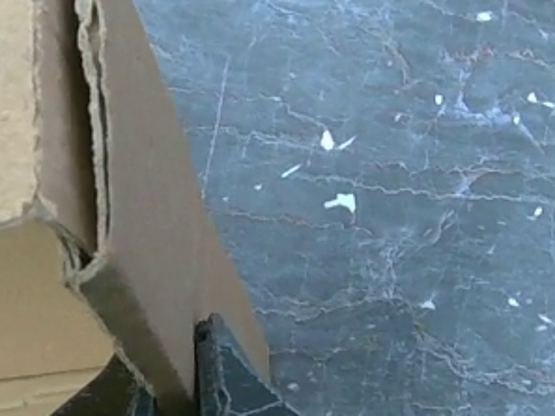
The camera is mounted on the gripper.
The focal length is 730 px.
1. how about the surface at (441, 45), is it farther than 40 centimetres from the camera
no
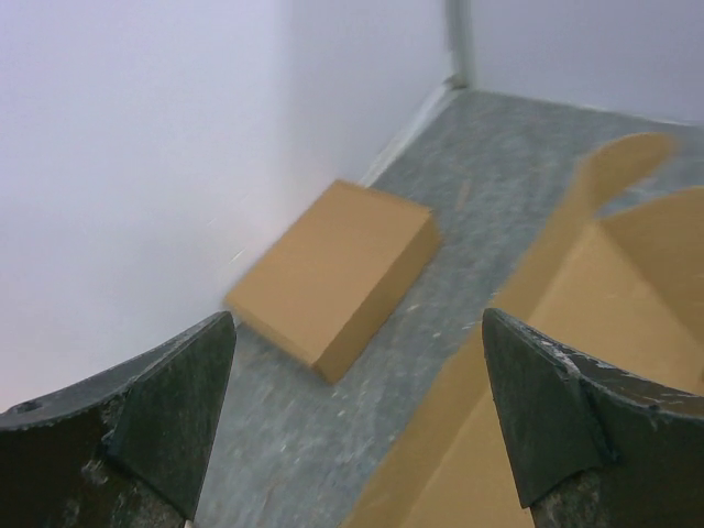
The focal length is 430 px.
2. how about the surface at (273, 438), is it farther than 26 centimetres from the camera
yes
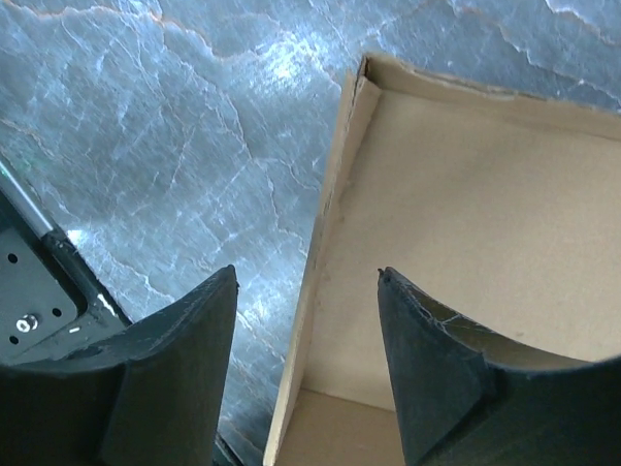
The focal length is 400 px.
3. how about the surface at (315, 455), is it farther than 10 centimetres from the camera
yes
